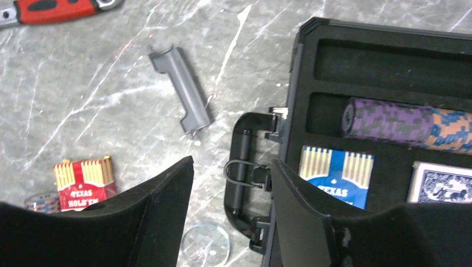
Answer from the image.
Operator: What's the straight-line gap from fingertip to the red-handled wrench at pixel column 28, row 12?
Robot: Around 33.4cm, I'd say.
